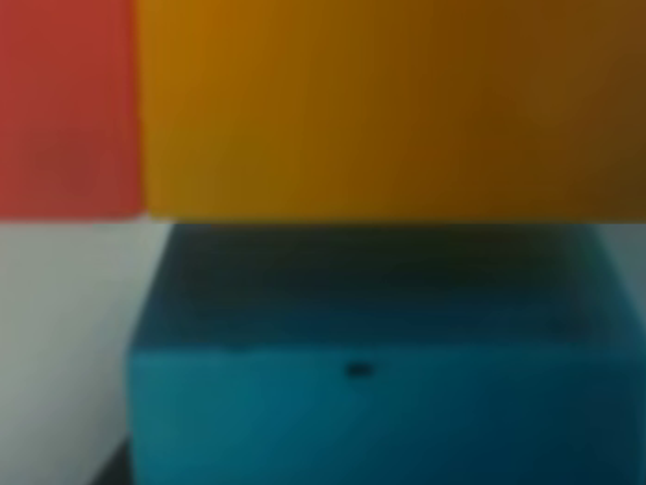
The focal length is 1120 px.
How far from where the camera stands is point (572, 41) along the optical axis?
0.079 meters

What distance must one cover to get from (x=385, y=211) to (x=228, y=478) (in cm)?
2.5

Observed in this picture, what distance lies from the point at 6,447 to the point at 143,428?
0.030m

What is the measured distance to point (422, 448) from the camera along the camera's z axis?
0.292ft

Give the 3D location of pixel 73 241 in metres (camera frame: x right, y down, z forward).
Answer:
(-0.026, 0.000, 0.117)

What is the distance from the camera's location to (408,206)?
83mm

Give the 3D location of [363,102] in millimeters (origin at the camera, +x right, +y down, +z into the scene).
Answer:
(3, -10, 80)

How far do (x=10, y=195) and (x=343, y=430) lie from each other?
3.1cm

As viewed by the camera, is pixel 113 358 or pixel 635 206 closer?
pixel 635 206

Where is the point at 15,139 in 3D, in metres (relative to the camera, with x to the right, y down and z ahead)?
(-0.023, -0.008, 0.085)

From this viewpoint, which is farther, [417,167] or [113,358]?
[113,358]

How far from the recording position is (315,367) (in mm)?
86

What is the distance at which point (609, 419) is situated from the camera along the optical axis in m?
0.089

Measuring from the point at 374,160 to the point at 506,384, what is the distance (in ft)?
0.067

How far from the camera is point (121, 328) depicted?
12.1 cm

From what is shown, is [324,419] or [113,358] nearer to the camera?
[324,419]

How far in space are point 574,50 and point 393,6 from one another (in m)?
0.013

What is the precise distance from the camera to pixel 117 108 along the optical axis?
84mm

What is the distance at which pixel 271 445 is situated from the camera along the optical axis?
89mm

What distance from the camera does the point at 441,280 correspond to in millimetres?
92
